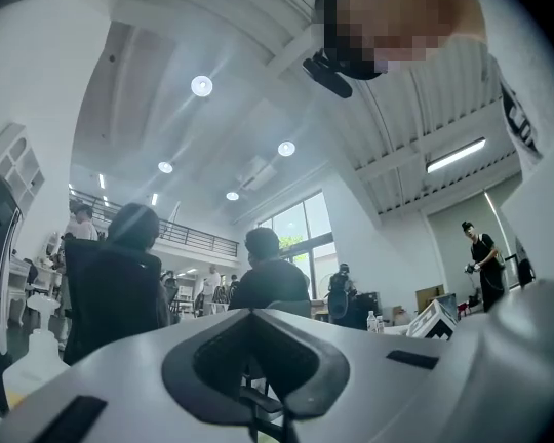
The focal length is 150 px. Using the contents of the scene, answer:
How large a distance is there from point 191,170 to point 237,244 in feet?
12.10

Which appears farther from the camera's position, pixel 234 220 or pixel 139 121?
pixel 234 220

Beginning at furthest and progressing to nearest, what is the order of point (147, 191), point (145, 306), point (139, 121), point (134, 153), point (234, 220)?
point (234, 220), point (147, 191), point (134, 153), point (139, 121), point (145, 306)

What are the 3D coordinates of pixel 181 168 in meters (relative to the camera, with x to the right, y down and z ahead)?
(-3.642, -2.124, 5.139)

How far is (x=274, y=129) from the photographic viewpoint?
14.608 feet

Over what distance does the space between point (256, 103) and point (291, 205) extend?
12.443ft

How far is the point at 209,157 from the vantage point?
502.7 centimetres

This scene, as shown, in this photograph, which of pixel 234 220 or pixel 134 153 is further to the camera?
pixel 234 220

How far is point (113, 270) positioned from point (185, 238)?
5819mm

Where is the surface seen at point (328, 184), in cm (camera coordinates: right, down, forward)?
(174.5, -125.8, 510.2)

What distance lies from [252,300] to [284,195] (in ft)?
18.13

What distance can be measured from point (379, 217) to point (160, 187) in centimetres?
758.4

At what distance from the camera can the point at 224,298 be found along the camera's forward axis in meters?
3.11

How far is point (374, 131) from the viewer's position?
68.79 inches

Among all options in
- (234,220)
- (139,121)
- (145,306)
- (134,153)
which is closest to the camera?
(145,306)

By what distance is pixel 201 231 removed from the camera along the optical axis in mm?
5975

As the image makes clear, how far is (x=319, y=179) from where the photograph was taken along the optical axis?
5.44 metres

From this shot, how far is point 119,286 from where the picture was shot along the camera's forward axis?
1.185 ft

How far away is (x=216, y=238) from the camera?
20.203 feet

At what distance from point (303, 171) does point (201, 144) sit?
11.884ft

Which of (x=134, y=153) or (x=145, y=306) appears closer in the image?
(x=145, y=306)

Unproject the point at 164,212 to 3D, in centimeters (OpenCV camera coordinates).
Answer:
(-466.1, -43.3, 543.4)

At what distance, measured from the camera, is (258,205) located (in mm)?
6412
